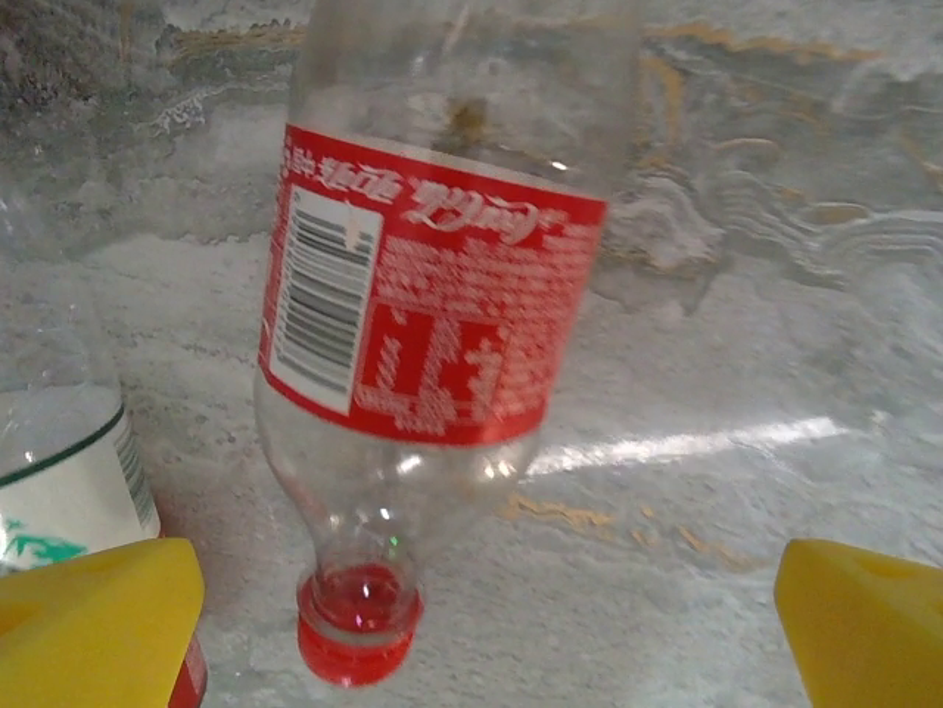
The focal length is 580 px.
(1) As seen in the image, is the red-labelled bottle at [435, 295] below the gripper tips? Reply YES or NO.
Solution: NO.
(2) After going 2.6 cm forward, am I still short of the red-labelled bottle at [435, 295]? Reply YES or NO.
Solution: NO.
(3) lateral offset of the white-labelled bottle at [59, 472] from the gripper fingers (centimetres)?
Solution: 9.1 to the left
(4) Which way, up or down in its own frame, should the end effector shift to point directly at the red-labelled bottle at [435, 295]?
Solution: up
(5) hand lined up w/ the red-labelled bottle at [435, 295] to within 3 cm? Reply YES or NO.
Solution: NO.
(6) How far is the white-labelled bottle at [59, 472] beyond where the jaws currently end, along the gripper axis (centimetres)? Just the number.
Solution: 3.0
